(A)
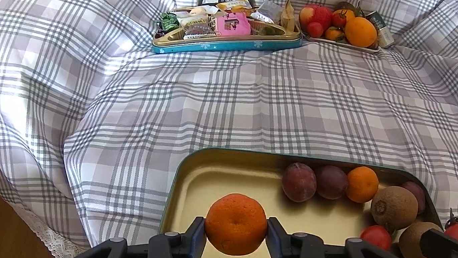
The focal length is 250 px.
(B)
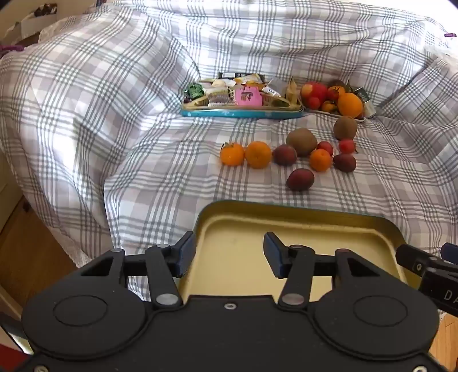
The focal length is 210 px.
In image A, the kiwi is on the right.
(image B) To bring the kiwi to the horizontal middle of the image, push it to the left.
